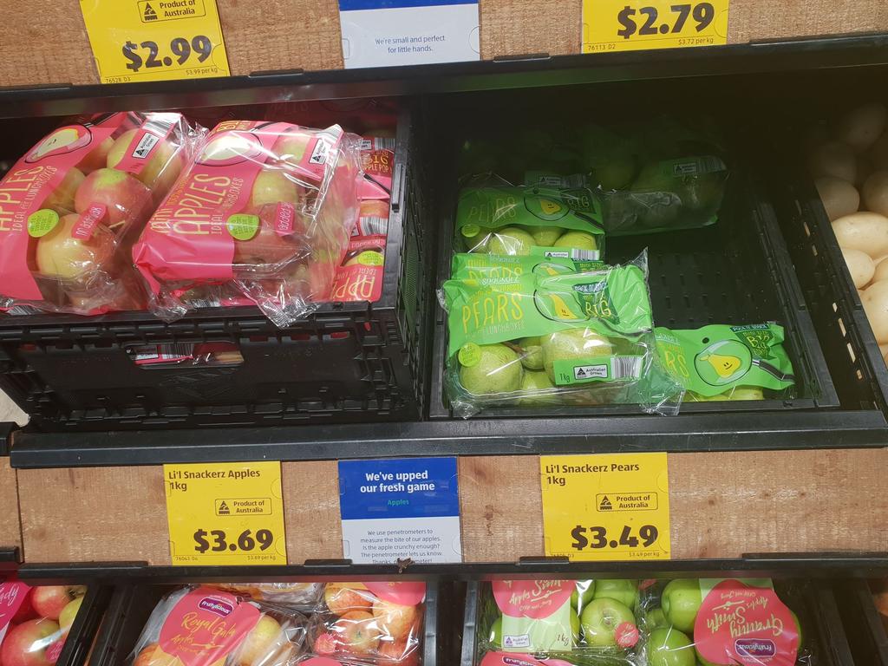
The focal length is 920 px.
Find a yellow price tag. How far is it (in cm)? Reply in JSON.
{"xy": [605, 506], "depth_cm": 79.8}
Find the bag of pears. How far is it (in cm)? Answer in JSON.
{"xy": [554, 339], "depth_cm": 87.2}
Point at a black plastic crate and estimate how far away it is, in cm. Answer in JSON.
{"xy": [696, 299], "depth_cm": 100.8}
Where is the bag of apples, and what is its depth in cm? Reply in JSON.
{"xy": [256, 220], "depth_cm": 75.2}
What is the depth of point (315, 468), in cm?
81.6
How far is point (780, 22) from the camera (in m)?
0.70
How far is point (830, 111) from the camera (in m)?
1.11
